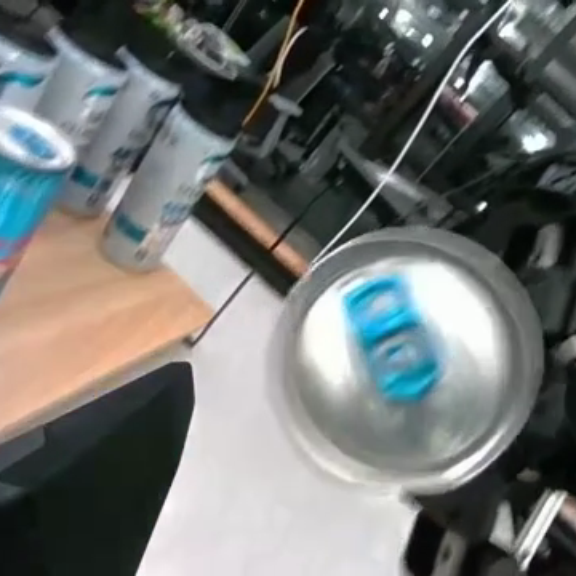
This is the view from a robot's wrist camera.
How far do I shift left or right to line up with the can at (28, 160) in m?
Left by 0.162 m
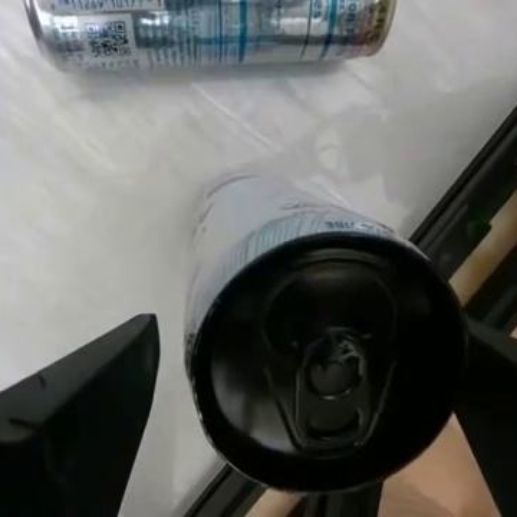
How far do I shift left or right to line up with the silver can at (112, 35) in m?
Left by 0.065 m
